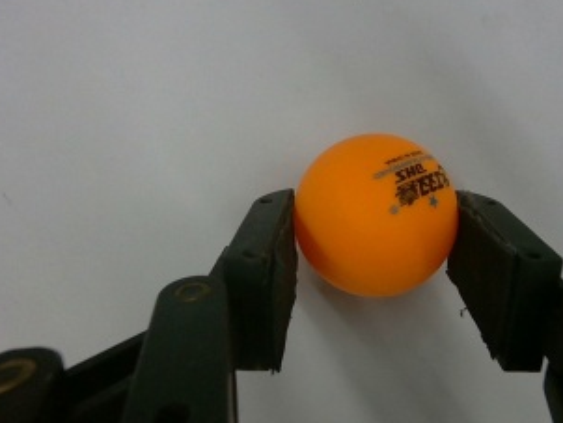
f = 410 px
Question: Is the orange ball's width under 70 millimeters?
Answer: Yes

